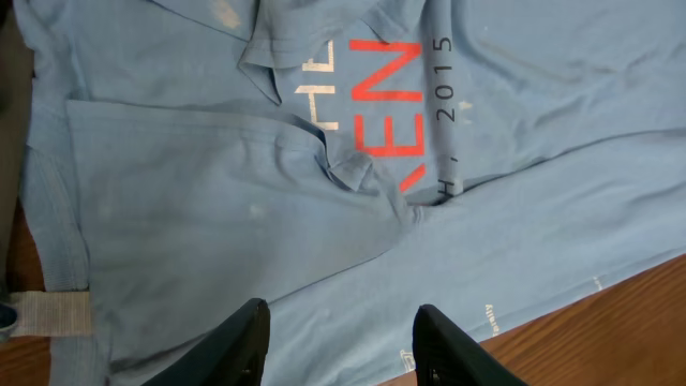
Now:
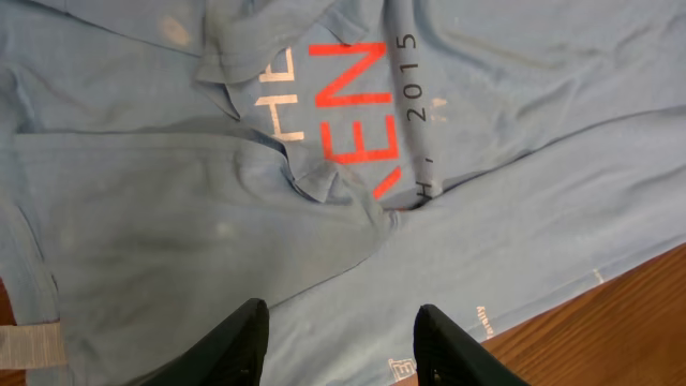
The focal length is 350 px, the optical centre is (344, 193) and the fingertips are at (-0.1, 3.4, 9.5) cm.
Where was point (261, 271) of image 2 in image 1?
[287, 255]
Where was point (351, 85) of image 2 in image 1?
[386, 81]
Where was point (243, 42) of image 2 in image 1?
[297, 29]
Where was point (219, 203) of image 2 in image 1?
[254, 184]
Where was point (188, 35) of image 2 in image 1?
[237, 19]
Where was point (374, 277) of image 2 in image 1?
[394, 268]
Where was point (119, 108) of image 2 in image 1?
[166, 84]
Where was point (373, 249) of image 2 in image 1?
[395, 241]
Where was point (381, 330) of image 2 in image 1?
[395, 321]
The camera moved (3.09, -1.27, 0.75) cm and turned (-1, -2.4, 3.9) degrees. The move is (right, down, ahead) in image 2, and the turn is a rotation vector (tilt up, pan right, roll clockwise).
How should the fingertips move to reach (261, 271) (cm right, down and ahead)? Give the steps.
Same point in image 1: (287, 255)
Lens distortion: small
Without the rotation = (287, 255) rotated by (1, 2.4, -3.9) degrees = (306, 252)
Shift in x = 306 - 261 = 45 px
Pixels from centre = 306 - 344 = -38 px
Depth = (focal length × move right - pixels from centre × move ahead) / shift = (350 × 3.09 - (-38) × 0.75) / 45 = (1081.5 - (-28.5)) / 45 = 1110 / 45 = 24.7 cm
Right of the camera = (x - centre x) × depth / focal length = (261 - 344) × 24.7 / 350 = -5.9 cm
Down from the camera = (y - centre y) × depth / focal length = (271 - 193) × 24.7 / 350 = 5.5 cm
Offset = (right, down, depth) - fingertips = (-5.9, 5.5, 24.7) - (-0.1, 3.4, 9.5) = (-5.8, 2.1, 15.2) cm
Between the fingers? no
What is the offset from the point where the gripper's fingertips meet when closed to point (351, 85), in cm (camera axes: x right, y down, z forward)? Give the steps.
Same point in image 1: (386, 81)
Lens distortion: small
Without the rotation = (386, 81) rotated by (1, 2.4, -3.9) degrees = (393, 70)
Shift in x = 393 - 351 = 42 px
Pixels from centre = 393 - 344 = 49 px
Depth = (focal length × move right - pixels from centre × move ahead) / shift = (350 × 3.09 - 49 × 0.75) / 42 = (1081.5 - 36.75) / 42 = 1044.75 / 42 = 24.9 cm
Right of the camera = (x - centre x) × depth / focal length = (351 - 344) × 24.9 / 350 = 0.5 cm
Down from the camera = (y - centre y) × depth / focal length = (85 - 193) × 24.9 / 350 = -7.7 cm
Offset = (right, down, depth) - fingertips = (0.5, -7.7, 24.9) - (-0.1, 3.4, 9.5) = (0.6, -11.1, 15.4) cm
Between the fingers? no
